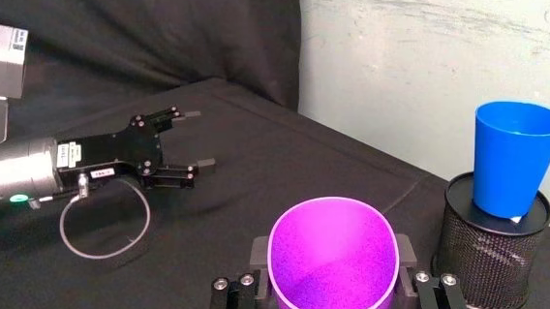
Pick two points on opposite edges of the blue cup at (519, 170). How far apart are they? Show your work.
Physical size ≈ 9.3 cm
Endpoints: (518, 216), (521, 102)
Apparent size = √((521 - 518)² + (216 - 102)²) = 114 px
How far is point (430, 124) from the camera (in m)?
0.843
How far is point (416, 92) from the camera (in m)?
0.840
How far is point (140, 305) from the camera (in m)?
0.363
